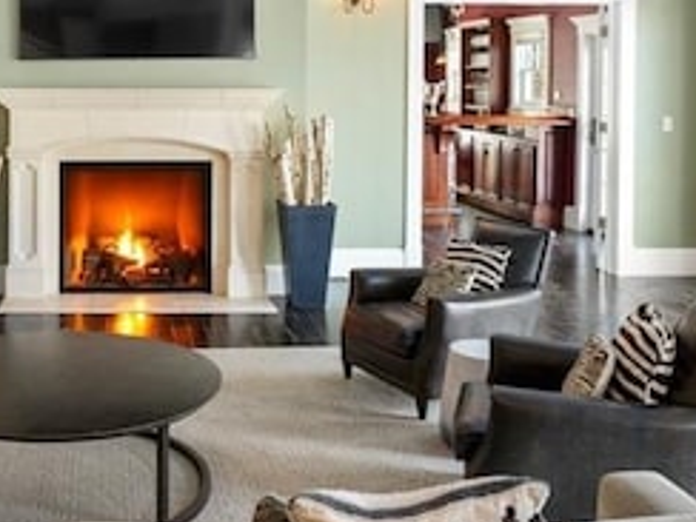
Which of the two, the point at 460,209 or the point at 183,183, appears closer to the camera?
the point at 183,183

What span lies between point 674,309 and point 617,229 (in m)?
1.16

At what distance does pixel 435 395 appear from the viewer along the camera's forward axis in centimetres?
438

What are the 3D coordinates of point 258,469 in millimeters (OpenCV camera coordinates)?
(-342, 753, 3806)

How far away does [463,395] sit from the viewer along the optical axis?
391 cm

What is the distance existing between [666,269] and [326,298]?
2856 millimetres

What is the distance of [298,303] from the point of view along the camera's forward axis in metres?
6.44

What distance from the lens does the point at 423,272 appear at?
4.93m

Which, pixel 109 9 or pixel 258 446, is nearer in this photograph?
pixel 258 446

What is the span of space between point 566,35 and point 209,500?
822cm

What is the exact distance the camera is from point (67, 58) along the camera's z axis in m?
6.29

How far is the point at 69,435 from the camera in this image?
2880mm

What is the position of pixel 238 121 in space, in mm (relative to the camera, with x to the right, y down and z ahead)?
(-708, -901, 6491)

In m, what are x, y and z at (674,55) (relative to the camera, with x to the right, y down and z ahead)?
(2.33, -1.53, 7.97)

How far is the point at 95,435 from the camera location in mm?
2913

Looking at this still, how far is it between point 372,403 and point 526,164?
21.7ft

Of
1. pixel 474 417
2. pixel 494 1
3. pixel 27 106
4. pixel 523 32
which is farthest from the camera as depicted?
pixel 523 32

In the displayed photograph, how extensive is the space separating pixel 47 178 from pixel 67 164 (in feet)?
0.59

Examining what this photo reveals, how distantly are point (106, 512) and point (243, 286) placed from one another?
11.0 ft

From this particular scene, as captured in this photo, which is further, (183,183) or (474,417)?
(183,183)

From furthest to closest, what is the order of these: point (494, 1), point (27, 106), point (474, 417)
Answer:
point (494, 1) → point (27, 106) → point (474, 417)

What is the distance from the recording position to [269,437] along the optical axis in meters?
4.12

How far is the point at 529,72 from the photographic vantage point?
38.2 ft
